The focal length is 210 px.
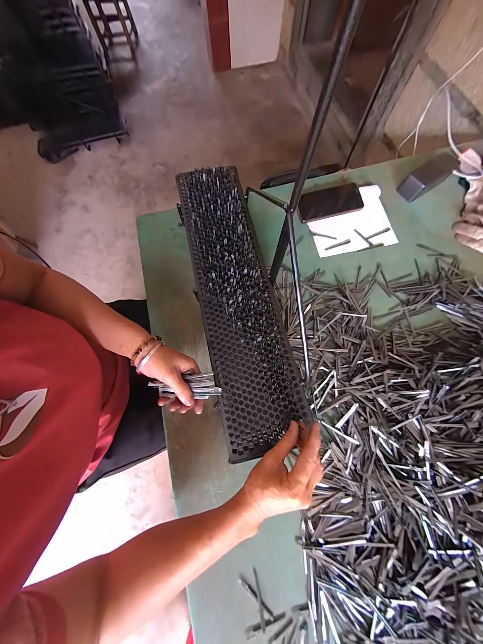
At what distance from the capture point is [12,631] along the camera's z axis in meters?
0.166

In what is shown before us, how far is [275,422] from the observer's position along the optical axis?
0.334 meters

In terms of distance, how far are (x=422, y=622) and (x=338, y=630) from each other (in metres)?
0.118

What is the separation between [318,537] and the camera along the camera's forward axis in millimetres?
335

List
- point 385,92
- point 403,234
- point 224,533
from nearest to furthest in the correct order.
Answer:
point 224,533
point 403,234
point 385,92

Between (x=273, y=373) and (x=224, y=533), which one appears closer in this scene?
(x=224, y=533)

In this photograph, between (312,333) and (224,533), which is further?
(312,333)

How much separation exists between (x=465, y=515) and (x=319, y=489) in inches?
7.78

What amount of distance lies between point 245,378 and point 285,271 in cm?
27.1

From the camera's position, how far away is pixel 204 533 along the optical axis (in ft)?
0.852

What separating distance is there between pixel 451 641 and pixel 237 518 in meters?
0.353

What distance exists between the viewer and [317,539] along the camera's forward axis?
0.334 metres

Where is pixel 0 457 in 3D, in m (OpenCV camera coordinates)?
(-0.217, 0.121, 0.185)

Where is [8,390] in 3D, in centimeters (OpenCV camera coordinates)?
(-23.8, 7.0, 21.0)

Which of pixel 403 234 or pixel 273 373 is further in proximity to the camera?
pixel 403 234

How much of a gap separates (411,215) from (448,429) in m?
0.493

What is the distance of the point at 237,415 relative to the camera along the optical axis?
33.6 cm

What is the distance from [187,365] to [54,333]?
0.582ft

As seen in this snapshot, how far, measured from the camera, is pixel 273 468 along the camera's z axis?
0.872ft

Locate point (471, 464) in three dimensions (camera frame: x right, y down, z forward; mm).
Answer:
(351, 218, 315)

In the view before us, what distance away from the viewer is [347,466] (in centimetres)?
36.3

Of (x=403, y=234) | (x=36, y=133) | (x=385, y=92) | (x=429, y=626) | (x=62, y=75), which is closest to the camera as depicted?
(x=429, y=626)

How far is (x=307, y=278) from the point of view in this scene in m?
0.481
